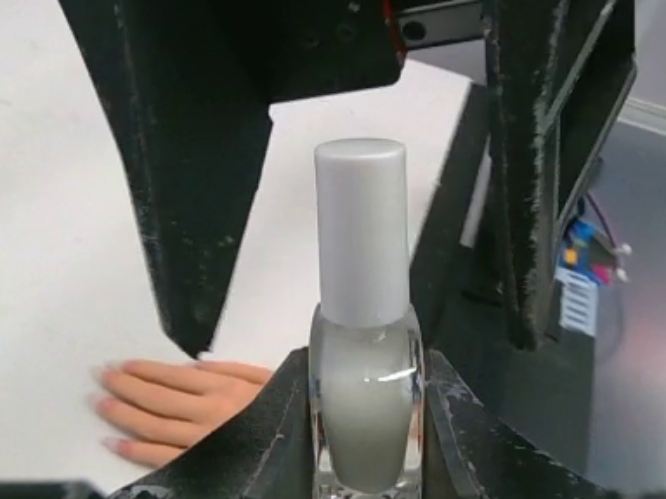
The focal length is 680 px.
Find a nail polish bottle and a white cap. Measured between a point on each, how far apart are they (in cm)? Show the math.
Nail polish bottle: at (366, 343), depth ≈ 12.0 cm
White cap: at (359, 172), depth ≈ 10.8 cm
Gap in the image plane ≈ 2.8 cm
Depth gap = 12.0 - 10.8 = 1.2 cm
Straight-line distance = √(gap in the image plane² + depth gap²) = √(2.8² + 1.2²) = 3.0 cm
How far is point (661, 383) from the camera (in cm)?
54.9
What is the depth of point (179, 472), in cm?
8.4
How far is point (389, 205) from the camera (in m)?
0.11
